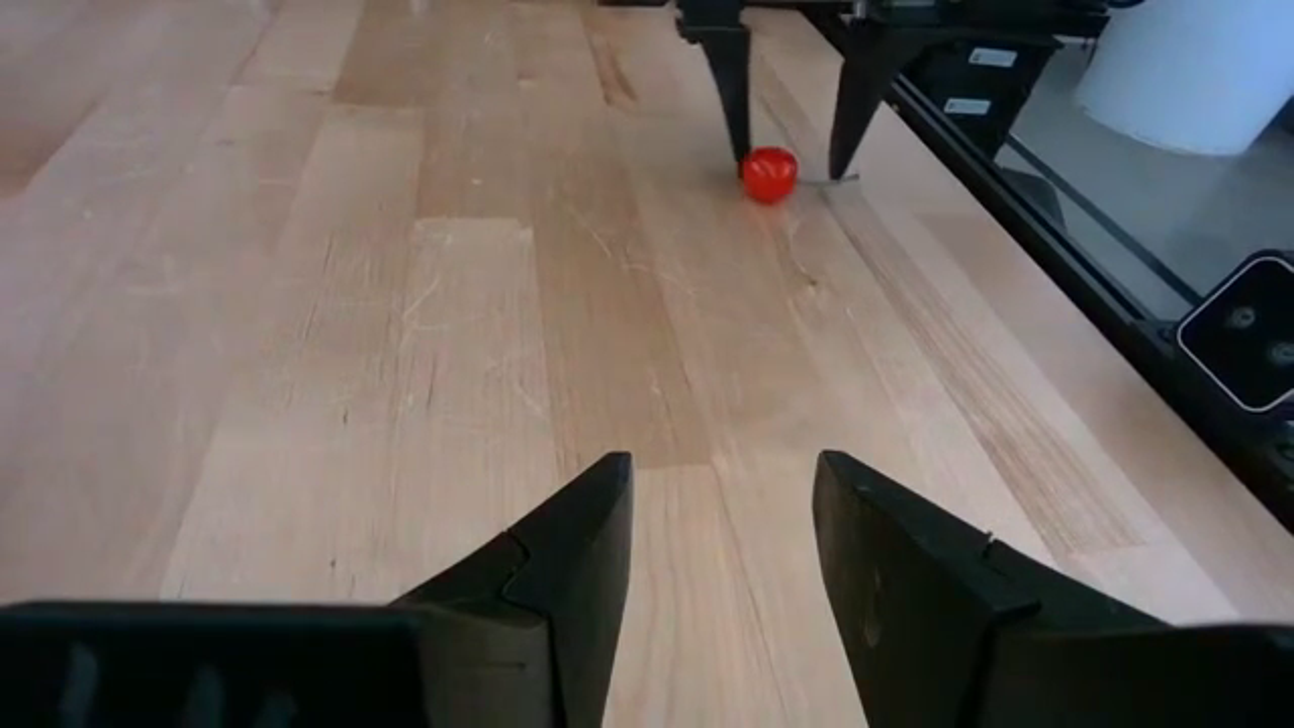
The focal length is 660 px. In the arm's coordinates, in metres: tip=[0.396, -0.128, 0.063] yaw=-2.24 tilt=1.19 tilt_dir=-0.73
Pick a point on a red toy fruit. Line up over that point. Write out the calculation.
Red toy fruit: at (771, 168)
Where the gripper would land: (654, 660)
Gap right in the picture ≈ 0.050 m
Gap up in the picture ≈ 0.218 m
Picture right, in the arm's axes = (cos(yaw), sin(yaw)) = (cos(-2.24), sin(-2.24)) = (-0.620, -0.784)
Picture up, in the arm's axes = (-sin(yaw), cos(yaw)) = (0.784, -0.620)
Move = gap right · picture right + gap up · picture up = 0.050 · (-0.620, -0.784) + 0.218 · (0.784, -0.620) = (0.140, -0.174) m
New position = tip + move = (0.396, -0.128) + (0.140, -0.174) = (0.536, -0.302) m
Distance to move = √(0.140² + (-0.174)²) = 0.223 m
Lined up before the move (within 0.02 m)? 0.223 ≥ 0.02, so no
